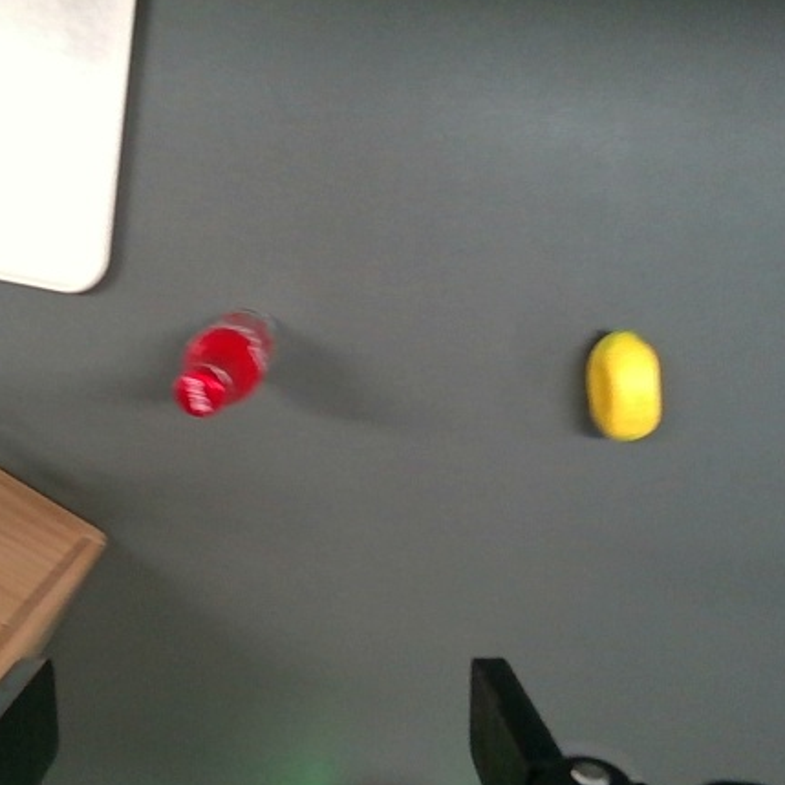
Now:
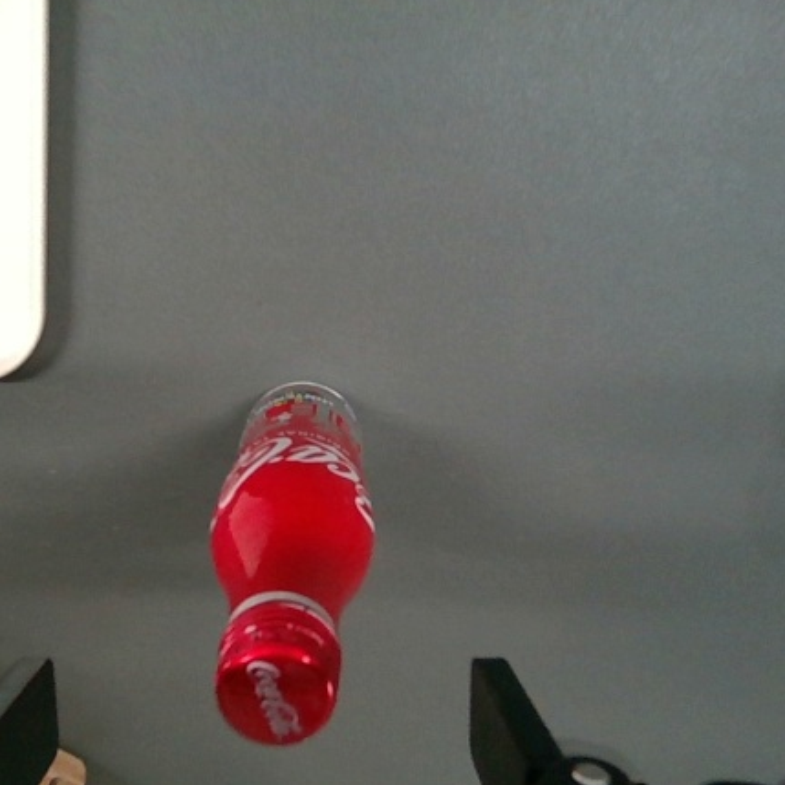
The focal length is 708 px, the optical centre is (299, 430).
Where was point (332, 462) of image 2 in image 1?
[246, 332]
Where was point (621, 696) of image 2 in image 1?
[431, 515]
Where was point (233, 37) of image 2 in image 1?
[219, 117]
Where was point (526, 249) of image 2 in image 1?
[373, 240]
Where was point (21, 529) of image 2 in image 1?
[82, 383]
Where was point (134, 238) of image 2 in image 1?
[160, 220]
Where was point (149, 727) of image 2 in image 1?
[146, 515]
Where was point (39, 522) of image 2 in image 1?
[93, 379]
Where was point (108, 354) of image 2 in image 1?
[141, 283]
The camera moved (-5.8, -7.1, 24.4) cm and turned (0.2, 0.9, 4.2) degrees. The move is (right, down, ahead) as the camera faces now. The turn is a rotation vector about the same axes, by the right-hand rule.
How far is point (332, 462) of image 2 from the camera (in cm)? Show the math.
Same point in image 1: (246, 332)
Lens distortion: small
With the camera's turn undone = (246, 332) rotated by (-0.2, -0.9, -4.2) degrees = (228, 339)
Disparity in y = 339 - 462 = -123 px
Pixels from centre = 339 - 430 = -91 px
Depth = (focal length * move down - pixels from centre * move ahead) / disparity = (708 * (-7.1) - (-91) * 24.4) / (-123) = (-5026.8 - (-2220.4)) / (-123) = -2806.4 / (-123) = 22.8 cm
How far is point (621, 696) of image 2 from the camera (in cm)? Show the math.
Same point in image 1: (431, 515)
Lens distortion: small
With the camera's turn undone = (431, 515) rotated by (-0.2, -0.9, -4.2) degrees = (426, 508)
Disparity in x = 426 - 621 = -195 px
Pixels from centre = 426 - 299 = 127 px
Depth = (focal length * move right - pixels from centre * move ahead) / disparity = (708 * (-5.8) - 127 * 24.4) / (-195) = (-4106.4 - 3098.8) / (-195) = -7205.2 / (-195) = 36.9 cm
